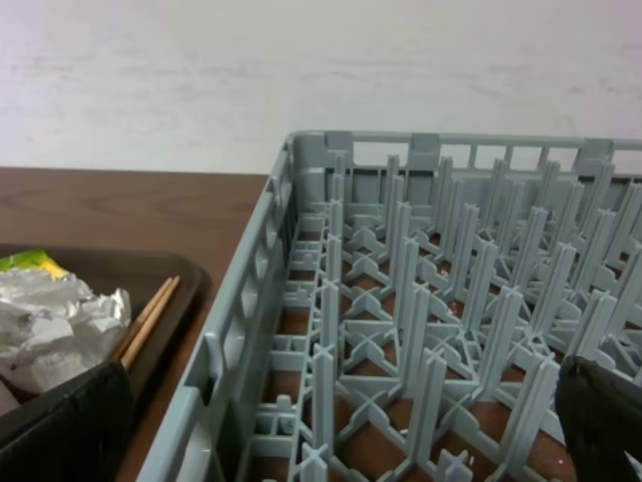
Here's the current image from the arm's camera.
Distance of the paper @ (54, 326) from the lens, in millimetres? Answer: 285
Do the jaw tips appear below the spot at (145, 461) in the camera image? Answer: no
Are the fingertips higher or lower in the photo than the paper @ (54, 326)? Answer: lower
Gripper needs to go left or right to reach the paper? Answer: left
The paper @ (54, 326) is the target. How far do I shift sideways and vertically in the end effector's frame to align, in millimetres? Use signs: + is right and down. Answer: (-187, 99)
